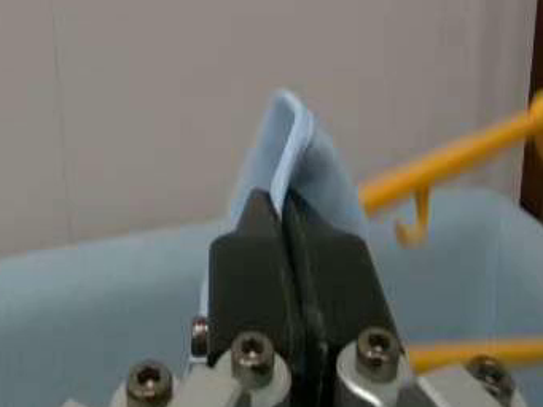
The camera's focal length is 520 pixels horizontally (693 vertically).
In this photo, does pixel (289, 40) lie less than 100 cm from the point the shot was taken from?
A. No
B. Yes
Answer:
B. Yes
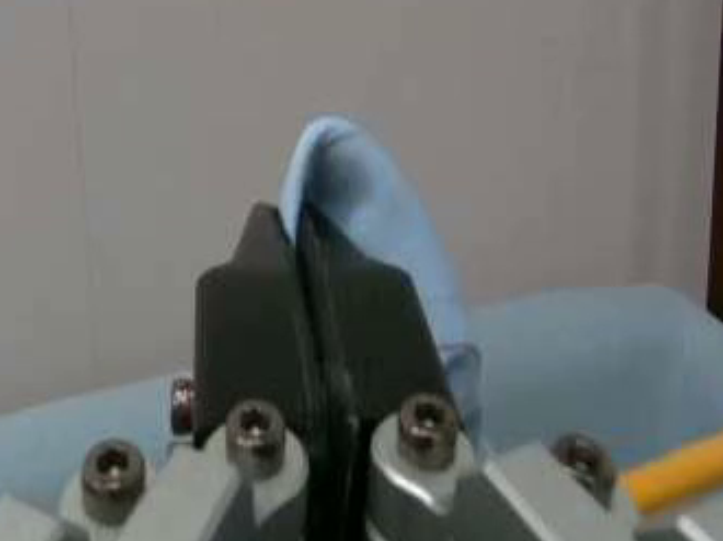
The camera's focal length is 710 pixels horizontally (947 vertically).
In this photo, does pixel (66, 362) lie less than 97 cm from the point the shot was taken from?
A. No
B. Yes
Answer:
B. Yes
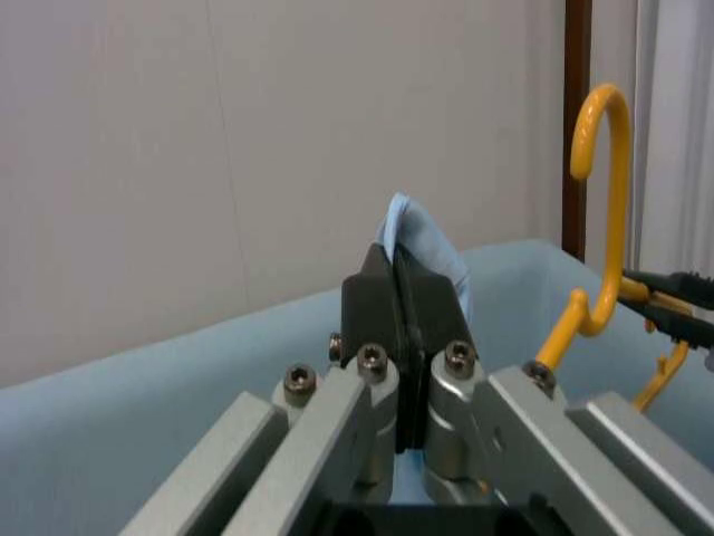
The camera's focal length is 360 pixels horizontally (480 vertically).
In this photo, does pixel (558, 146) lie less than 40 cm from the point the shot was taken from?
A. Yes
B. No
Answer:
B. No
